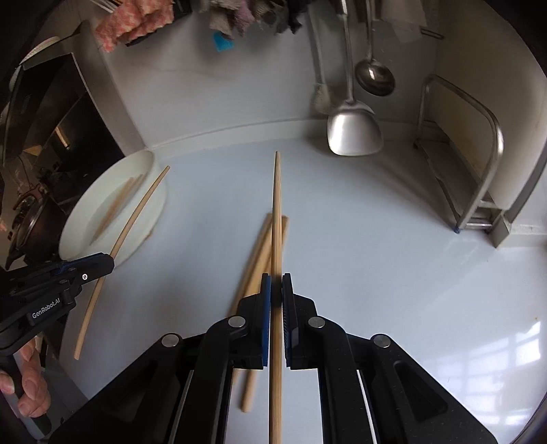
estimated depth of the spot at (113,342)	204 millimeters
the spot at (313,355) to the spot at (409,286) dist	183 millimeters
depth of the spot at (238,189)	335 millimeters
measured distance the spot at (113,342) to the spot at (238,189)	317 millimeters
distance the spot at (376,283) to the spot at (368,284)	9 millimeters
the spot at (114,343) z-depth	203 millimeters
farther of the spot at (368,284) and the spot at (313,355)	The spot at (368,284)
